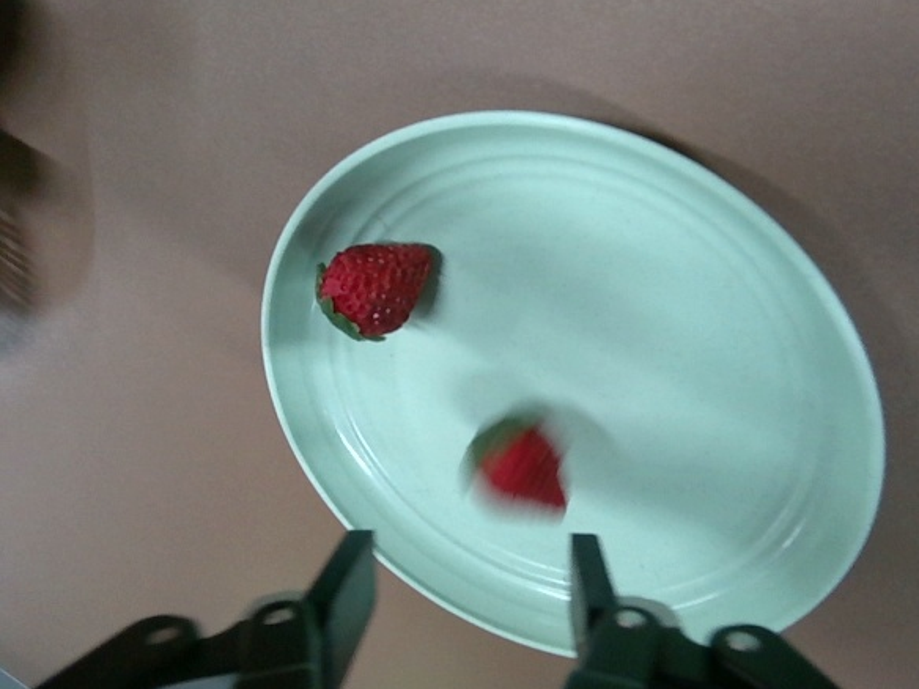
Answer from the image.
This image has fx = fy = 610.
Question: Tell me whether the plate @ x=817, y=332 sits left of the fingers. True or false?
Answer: False

